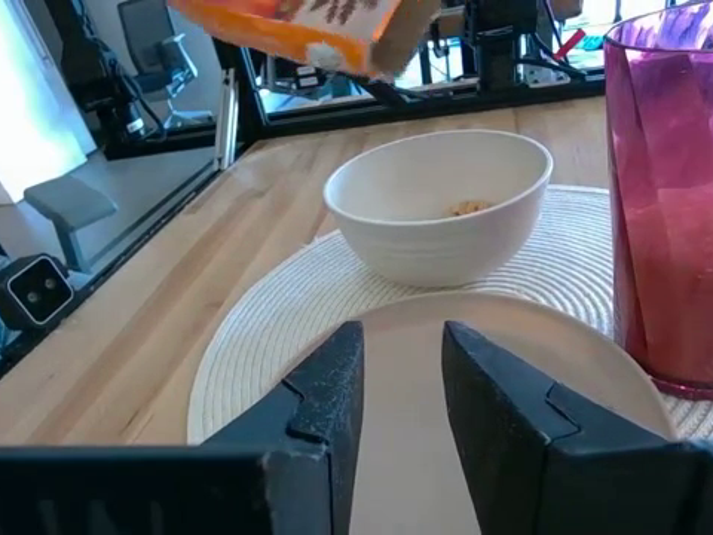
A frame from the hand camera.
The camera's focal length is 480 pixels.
- Ranking the surface at (122, 250) and the surface at (652, 231) by distance from the camera, which comes out farther?
- The surface at (122, 250)
- Depth of the surface at (357, 376) from the viewer?
- 8.4 cm
- Is the surface at (351, 283) less than 20 cm from the camera?
- No
- What depth would a depth sensor at the camera report for the surface at (484, 345)?
- 9.1 cm
- Could you estimate how far the surface at (244, 234) is from the camera?
- 46.7 cm
